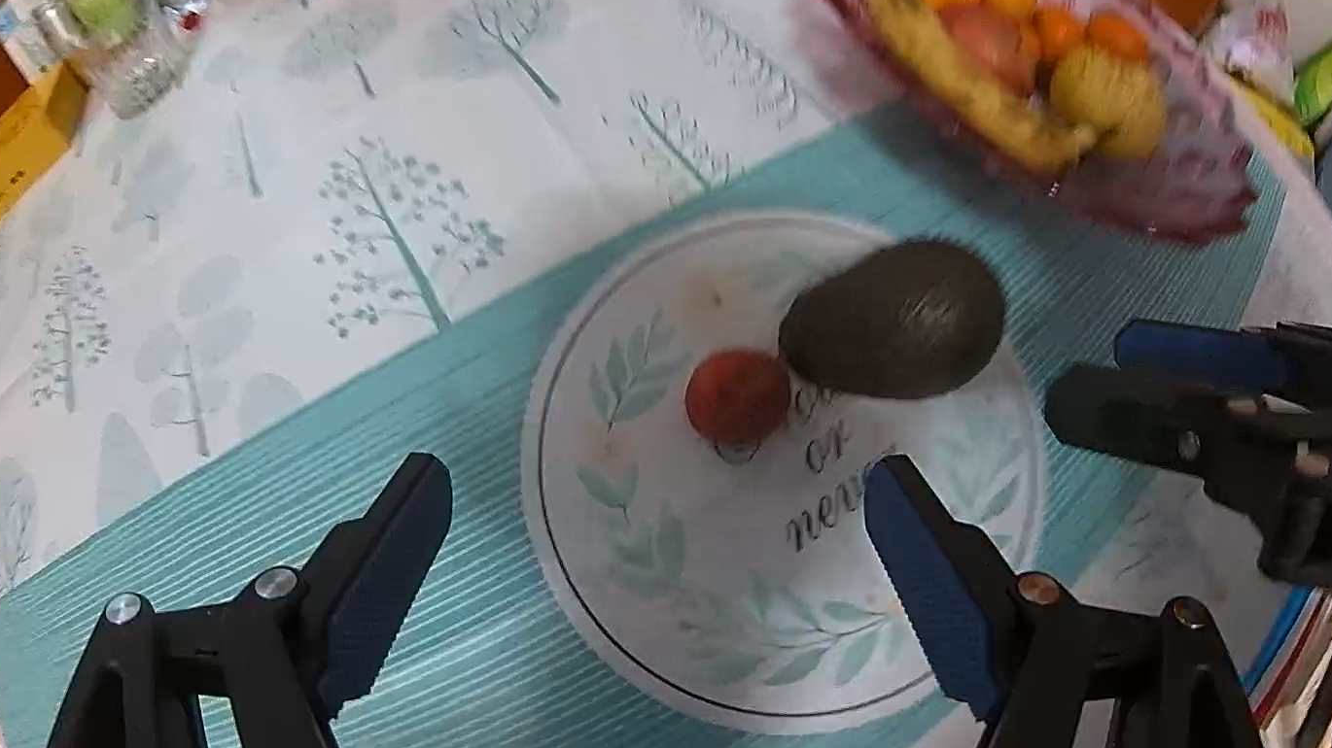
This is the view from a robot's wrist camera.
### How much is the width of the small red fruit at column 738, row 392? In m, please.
0.035

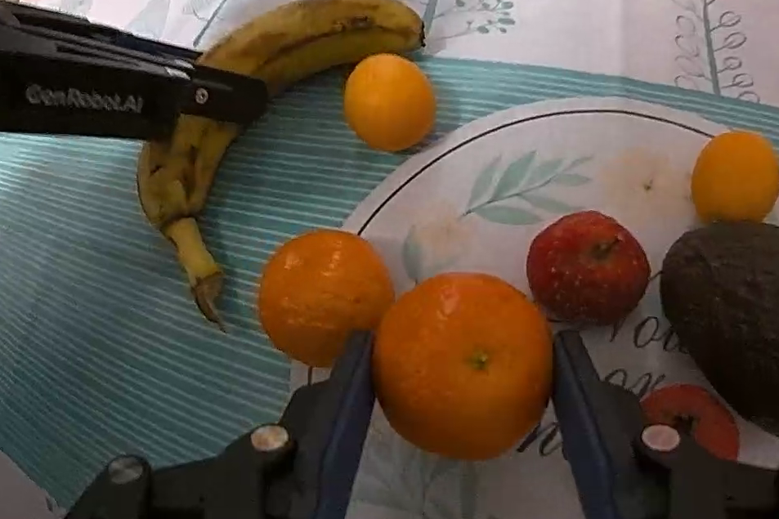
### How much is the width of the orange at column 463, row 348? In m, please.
0.040

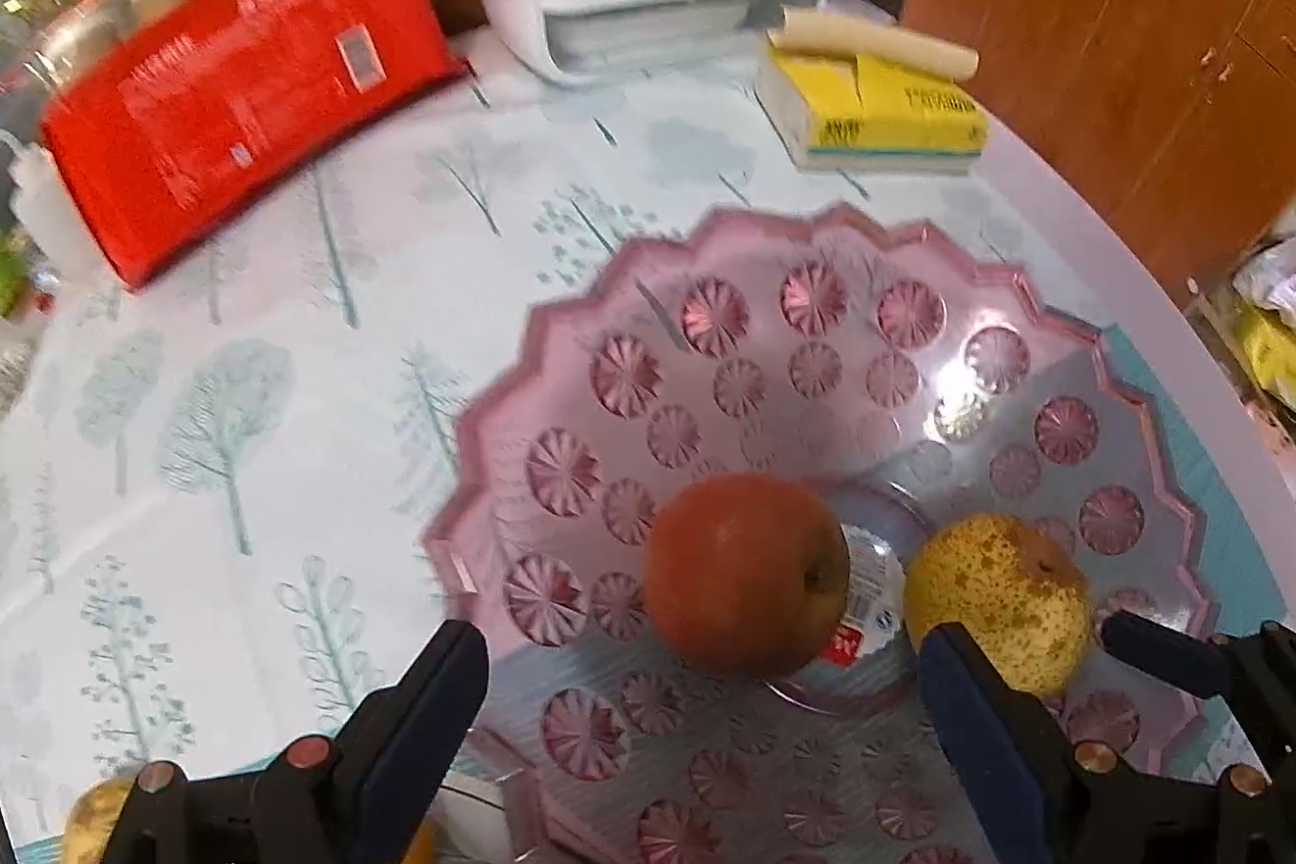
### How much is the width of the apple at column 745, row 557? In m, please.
0.064

